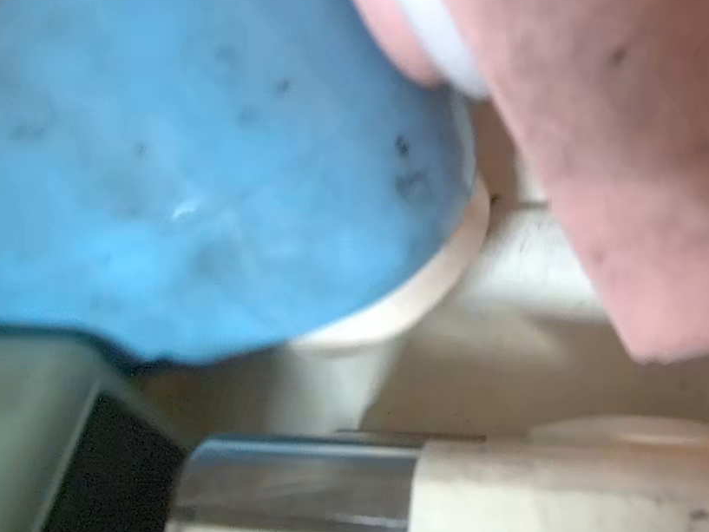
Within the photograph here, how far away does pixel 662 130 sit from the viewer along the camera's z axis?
5.5 cm

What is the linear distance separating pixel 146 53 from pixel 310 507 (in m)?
0.050

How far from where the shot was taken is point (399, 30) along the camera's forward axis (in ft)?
0.219

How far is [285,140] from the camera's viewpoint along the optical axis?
71mm

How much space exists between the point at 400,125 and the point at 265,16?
0.061 feet

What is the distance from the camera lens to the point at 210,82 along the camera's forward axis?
70 millimetres

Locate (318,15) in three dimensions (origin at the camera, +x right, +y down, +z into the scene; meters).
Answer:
(-0.003, -0.026, 0.069)

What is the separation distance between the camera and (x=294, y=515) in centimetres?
7.1

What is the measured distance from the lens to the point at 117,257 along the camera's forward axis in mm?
81

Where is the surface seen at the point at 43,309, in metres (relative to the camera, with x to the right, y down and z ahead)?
(-0.039, 0.005, 0.090)

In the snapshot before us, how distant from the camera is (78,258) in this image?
0.273 ft

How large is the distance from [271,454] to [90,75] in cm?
4.4

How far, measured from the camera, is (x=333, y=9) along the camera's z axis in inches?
2.72

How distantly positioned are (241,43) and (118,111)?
0.015m

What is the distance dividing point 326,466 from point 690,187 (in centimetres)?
5.1

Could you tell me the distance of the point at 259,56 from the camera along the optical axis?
6.9 centimetres

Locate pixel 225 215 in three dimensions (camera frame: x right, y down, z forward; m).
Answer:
(-0.014, -0.006, 0.075)
